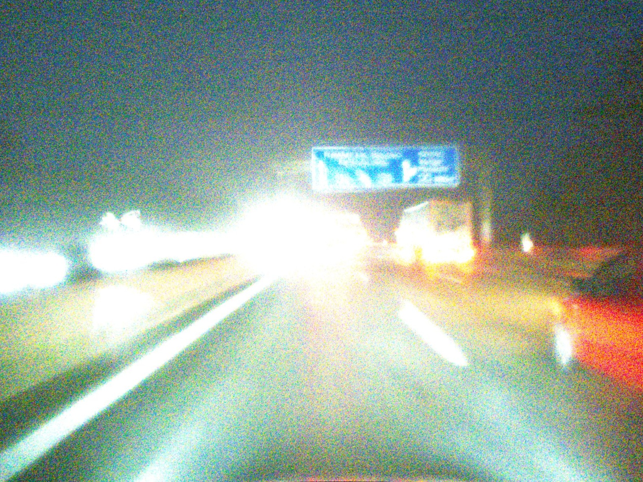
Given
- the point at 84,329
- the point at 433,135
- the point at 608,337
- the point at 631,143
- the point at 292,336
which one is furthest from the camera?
the point at 433,135

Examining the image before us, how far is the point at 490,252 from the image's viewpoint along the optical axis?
38.7 meters

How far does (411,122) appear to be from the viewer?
187 feet

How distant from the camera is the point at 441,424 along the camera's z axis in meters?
5.62

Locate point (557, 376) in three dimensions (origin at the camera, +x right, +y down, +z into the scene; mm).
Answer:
(2774, 1518, 7560)

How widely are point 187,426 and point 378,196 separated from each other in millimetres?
52898

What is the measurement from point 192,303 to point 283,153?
43421 mm

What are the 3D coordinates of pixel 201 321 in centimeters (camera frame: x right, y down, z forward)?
(-227, 145, 1242)

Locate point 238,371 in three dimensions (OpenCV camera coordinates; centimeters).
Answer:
(-99, 149, 783)

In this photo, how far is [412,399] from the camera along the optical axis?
256 inches

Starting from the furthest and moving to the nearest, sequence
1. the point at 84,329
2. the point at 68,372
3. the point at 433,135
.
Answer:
the point at 433,135, the point at 84,329, the point at 68,372

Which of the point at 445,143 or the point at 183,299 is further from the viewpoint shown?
the point at 445,143

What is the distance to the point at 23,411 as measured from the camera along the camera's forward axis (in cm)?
606

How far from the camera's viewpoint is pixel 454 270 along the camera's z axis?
3893 centimetres

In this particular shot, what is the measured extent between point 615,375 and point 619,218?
3516 cm

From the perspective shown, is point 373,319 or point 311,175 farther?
point 311,175

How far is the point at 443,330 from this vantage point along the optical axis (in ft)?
36.4

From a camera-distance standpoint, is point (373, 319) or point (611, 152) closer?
point (373, 319)

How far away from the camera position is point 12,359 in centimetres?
693

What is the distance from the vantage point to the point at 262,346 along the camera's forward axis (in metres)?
9.71

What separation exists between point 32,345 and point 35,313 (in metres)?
0.35

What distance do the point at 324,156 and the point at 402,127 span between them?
7453 millimetres

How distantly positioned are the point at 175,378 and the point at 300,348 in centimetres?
244
